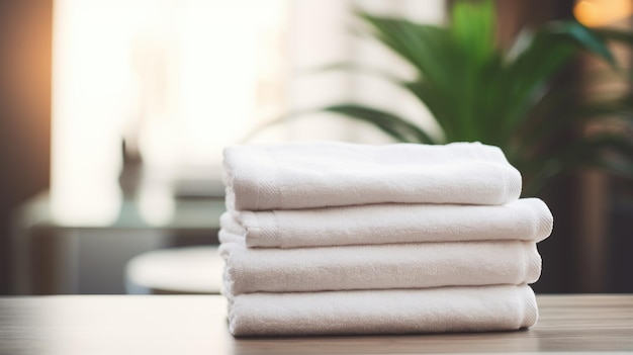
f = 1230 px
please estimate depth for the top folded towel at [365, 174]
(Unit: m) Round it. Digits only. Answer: 1.2
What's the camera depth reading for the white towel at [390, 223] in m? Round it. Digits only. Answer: 1.2
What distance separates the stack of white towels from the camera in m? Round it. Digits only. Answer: 1.2
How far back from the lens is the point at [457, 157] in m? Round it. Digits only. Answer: 1.3
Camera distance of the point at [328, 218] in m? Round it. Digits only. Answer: 1.2
